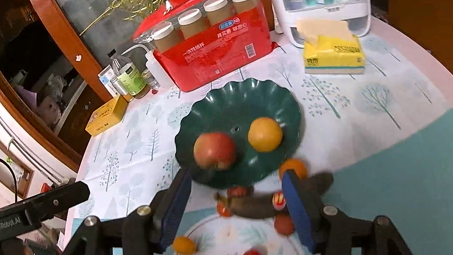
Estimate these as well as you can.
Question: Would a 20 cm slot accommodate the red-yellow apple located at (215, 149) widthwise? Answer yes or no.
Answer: yes

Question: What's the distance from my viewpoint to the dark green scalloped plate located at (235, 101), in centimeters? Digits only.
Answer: 40.8

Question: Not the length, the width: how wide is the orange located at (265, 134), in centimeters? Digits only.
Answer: 5.2

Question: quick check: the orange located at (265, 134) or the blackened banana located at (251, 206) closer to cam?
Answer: blackened banana

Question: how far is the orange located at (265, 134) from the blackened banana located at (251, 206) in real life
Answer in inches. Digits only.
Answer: 4.2

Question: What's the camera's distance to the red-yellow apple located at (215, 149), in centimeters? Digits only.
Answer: 28.0

